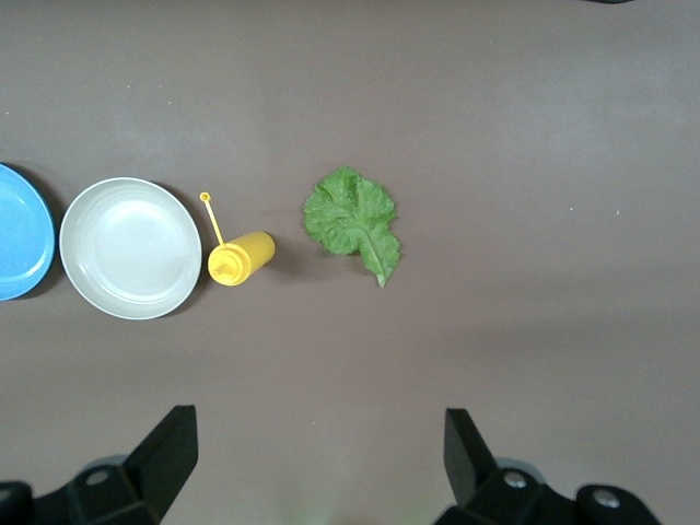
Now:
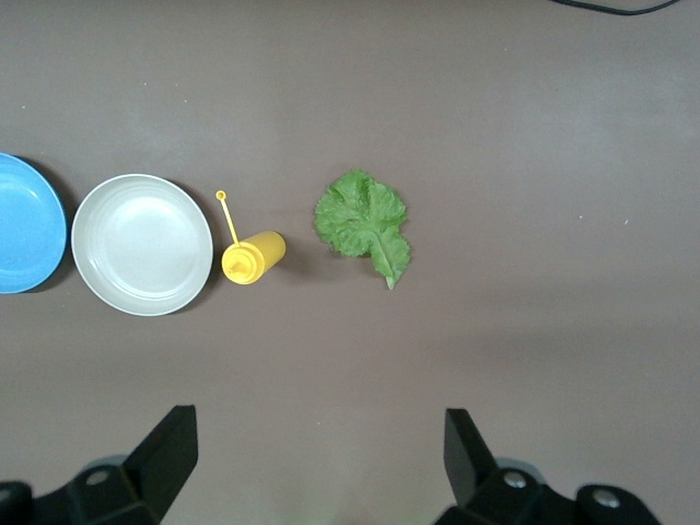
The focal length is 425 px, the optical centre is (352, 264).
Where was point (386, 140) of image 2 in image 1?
[373, 137]
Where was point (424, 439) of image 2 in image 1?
[420, 436]
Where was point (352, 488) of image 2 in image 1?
[349, 487]
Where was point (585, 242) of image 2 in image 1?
[577, 234]
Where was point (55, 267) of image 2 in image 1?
[44, 273]
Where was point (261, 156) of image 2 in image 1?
[248, 156]
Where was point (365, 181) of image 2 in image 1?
[353, 178]
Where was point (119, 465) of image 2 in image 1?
on the gripper
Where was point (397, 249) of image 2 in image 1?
[387, 246]
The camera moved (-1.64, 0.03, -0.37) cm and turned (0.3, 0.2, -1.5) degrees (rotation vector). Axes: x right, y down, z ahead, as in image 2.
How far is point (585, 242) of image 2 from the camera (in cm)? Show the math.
In image 1: (577, 234)
Lens distortion: small
Without the rotation = (577, 234) rotated by (-0.3, -0.2, 1.5) degrees = (576, 242)
Parallax in x = 576 − 585 = -9 px, too small to triangulate
Depth ≈ 59.2 cm
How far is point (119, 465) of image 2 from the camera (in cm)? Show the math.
In image 1: it moves with the camera, so can't triangulate
Depth ≈ 11.4 cm
